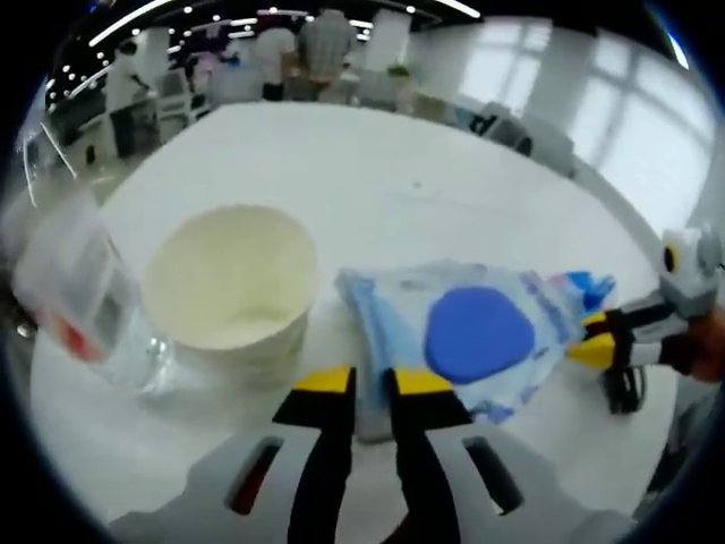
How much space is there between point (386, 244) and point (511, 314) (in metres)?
0.134

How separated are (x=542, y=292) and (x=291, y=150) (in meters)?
0.402

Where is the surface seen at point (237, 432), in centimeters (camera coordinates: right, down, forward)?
(-7.6, 9.4, 9.8)

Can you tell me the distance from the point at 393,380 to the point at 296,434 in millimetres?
53

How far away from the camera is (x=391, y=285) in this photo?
0.171 m

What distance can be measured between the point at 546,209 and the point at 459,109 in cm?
250.8

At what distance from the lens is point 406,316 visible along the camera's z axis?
0.519ft

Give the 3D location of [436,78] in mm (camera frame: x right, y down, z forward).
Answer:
(1355, -3856, 3655)

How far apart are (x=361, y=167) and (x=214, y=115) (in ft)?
1.793

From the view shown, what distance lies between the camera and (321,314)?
0.544ft

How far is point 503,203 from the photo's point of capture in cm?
38.7

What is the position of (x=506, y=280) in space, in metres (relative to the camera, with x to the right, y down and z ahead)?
(0.135, 0.012, 0.211)

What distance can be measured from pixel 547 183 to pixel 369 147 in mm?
745

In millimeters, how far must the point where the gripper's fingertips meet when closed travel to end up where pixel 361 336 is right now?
38

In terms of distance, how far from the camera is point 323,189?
0.905 feet

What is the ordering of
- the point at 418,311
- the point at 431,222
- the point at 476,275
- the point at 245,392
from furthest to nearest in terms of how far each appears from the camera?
the point at 431,222
the point at 476,275
the point at 418,311
the point at 245,392

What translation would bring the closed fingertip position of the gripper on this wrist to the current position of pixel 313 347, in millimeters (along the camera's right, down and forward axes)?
(-35, 1, 23)

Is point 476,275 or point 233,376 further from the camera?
point 476,275

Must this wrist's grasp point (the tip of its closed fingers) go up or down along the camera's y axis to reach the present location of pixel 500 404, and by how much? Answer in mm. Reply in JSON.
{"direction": "down", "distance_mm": 45}

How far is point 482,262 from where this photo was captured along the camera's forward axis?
9.71 inches

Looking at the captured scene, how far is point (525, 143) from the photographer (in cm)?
169.5

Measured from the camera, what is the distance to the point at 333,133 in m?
0.442

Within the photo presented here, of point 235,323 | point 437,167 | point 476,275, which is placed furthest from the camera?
point 437,167

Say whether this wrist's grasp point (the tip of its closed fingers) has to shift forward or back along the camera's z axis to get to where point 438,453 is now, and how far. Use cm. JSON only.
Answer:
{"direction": "back", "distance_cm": 7.4}

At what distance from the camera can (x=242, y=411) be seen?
0.107 meters

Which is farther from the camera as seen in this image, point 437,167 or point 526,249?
point 437,167

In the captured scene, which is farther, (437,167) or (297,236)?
(437,167)
